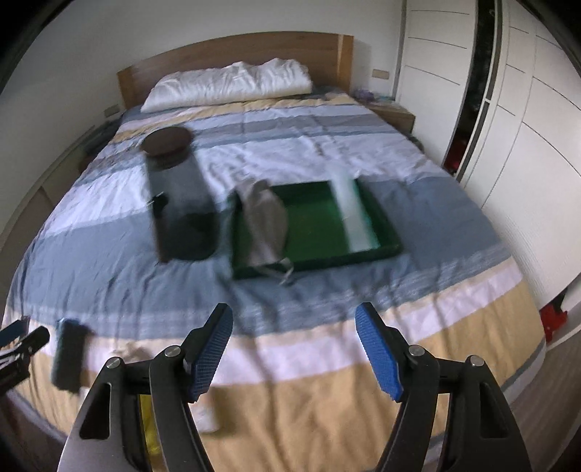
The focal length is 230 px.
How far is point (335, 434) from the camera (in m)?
0.253
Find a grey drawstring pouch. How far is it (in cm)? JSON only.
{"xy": [263, 208], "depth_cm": 46.1}
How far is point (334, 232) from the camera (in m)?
0.463
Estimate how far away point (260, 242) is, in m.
0.440
